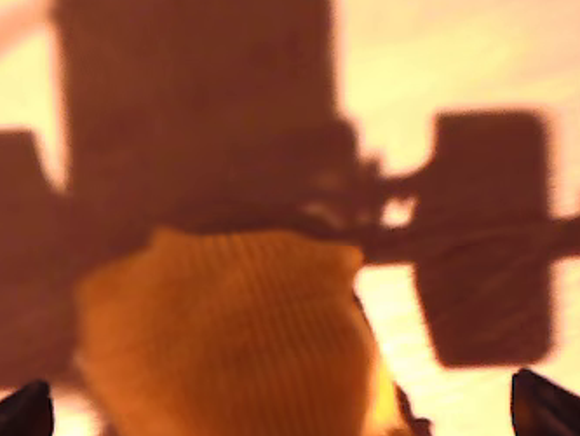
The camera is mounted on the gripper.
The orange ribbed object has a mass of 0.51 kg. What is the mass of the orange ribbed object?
0.51 kg
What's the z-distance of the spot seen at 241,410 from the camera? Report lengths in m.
Around 0.172 m.
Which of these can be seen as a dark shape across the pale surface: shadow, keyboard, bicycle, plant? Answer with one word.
Shadow
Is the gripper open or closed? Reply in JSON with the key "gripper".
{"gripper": "open"}
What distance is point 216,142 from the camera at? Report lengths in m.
Around 0.213 m.
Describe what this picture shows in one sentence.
A blurry close-up shows an orange ribbed object between two dark gripper tips, with large dark reddish-brown shadows falling across a pale, warmly lit surface.
